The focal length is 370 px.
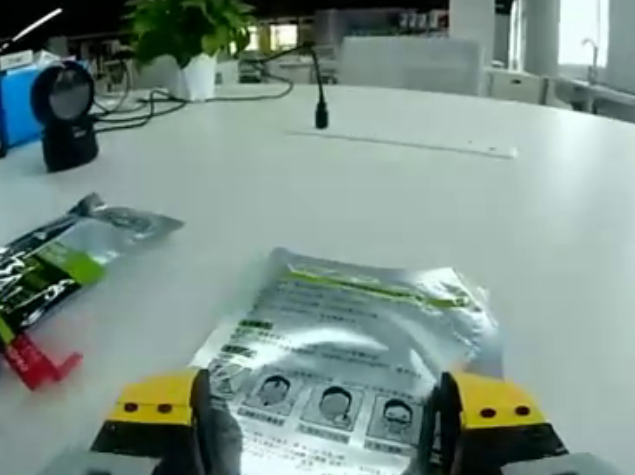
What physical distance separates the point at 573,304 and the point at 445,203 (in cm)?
13.3

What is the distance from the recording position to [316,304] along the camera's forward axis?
0.17 meters

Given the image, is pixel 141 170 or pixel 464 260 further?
pixel 141 170

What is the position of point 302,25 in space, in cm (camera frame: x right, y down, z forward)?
(-27.3, -331.1, 508.4)

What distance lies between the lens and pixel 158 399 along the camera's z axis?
0.09m

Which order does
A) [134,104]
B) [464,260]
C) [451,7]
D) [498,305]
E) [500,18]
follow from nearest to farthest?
[498,305]
[464,260]
[134,104]
[451,7]
[500,18]

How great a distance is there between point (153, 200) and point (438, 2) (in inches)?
238.63

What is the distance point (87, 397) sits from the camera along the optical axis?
0.12 metres

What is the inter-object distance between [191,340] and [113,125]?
654mm

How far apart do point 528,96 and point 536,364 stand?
2.69 metres

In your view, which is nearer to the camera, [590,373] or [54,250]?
[590,373]

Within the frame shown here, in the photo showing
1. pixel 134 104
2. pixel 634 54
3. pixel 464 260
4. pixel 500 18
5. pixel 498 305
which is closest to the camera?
pixel 498 305

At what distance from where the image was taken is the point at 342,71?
42.57 inches

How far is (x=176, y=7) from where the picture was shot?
2.294ft

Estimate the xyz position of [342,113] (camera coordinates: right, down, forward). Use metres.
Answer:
(0.041, -0.207, 0.591)

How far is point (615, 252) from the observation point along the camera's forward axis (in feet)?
0.63

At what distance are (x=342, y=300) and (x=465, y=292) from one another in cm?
6.0

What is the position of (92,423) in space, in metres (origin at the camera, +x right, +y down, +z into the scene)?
(-0.085, 0.072, 0.107)

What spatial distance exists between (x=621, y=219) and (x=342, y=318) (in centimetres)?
25.5

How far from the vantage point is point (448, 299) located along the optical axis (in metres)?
0.16

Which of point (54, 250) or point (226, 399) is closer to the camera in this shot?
point (226, 399)

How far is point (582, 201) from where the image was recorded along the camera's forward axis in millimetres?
260

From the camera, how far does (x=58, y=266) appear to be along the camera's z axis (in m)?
0.17
